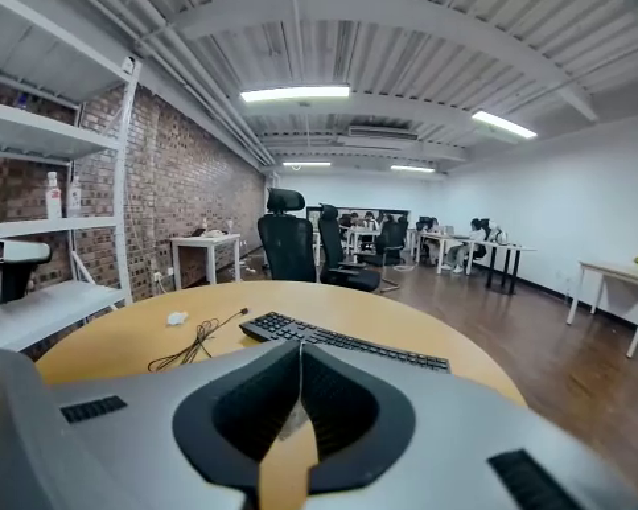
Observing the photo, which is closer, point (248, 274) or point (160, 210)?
point (160, 210)

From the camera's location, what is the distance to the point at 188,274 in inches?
90.85

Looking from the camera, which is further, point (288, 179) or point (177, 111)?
point (288, 179)

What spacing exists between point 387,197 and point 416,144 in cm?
154.4

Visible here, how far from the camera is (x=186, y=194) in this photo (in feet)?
7.159

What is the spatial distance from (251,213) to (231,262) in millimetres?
1582

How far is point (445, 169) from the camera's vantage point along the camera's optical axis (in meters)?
4.656

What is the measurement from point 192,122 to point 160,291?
2.162 m

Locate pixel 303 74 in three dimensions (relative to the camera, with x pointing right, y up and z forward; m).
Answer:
(-0.165, 2.309, 2.012)

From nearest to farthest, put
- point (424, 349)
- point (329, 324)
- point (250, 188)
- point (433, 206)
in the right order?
point (424, 349), point (329, 324), point (250, 188), point (433, 206)

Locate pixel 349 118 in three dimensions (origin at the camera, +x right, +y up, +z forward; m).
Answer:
(0.591, 2.494, 3.209)

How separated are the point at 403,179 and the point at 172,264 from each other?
5.439 meters

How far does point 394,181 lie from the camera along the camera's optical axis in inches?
197.04

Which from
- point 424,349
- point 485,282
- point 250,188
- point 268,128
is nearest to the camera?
point 424,349

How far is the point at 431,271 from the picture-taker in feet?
12.322

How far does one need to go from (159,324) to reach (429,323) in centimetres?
72.4

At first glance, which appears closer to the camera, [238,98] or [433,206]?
[238,98]

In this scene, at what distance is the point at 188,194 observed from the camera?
2.209 metres

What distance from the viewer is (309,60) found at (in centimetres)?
175.1

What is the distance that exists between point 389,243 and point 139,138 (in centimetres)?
316.2

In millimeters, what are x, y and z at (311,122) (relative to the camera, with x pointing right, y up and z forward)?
(-121, 2539, 3379)

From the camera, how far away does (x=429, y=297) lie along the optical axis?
98.68 inches

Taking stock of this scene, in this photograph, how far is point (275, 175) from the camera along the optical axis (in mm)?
5029
